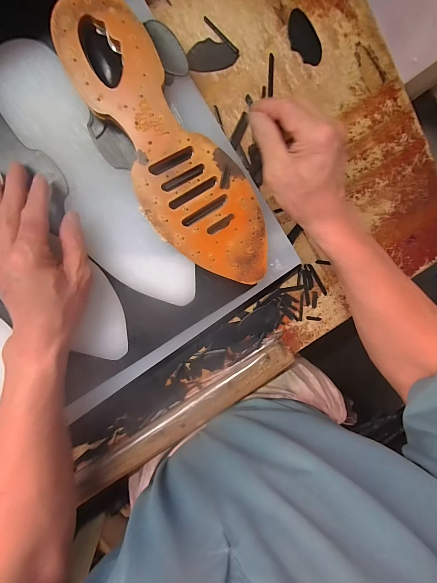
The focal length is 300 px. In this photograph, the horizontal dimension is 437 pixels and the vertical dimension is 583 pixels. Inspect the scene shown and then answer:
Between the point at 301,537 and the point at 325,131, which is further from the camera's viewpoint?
the point at 325,131

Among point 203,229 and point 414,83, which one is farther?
point 414,83

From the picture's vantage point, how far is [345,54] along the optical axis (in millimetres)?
342

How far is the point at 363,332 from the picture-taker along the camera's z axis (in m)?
0.336

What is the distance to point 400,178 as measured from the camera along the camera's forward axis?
1.229ft

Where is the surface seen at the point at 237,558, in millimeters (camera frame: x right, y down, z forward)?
(12, 163, 181)

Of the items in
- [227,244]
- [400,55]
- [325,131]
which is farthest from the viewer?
[400,55]

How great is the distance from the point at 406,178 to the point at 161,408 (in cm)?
43.1

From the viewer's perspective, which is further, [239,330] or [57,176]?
[239,330]

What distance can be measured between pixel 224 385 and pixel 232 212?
0.209m

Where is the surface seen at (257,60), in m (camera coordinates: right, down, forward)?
(0.044, -0.262, 0.336)

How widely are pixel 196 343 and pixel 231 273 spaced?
112 mm

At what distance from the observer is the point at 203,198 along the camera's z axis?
300 millimetres

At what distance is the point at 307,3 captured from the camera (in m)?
0.329

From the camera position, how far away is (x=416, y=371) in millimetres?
304

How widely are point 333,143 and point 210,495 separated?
31.5 cm

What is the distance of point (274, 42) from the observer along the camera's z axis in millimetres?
334

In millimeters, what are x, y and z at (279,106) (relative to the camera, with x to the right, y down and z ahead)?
(55, -168, 268)

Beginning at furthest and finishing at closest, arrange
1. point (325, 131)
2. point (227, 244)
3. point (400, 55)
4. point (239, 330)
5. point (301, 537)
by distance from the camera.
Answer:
point (400, 55) > point (239, 330) > point (227, 244) > point (325, 131) > point (301, 537)

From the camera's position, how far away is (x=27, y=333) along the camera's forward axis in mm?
264

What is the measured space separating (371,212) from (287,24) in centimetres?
23.6

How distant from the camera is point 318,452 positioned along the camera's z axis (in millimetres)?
246

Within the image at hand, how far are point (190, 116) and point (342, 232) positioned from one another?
198 mm
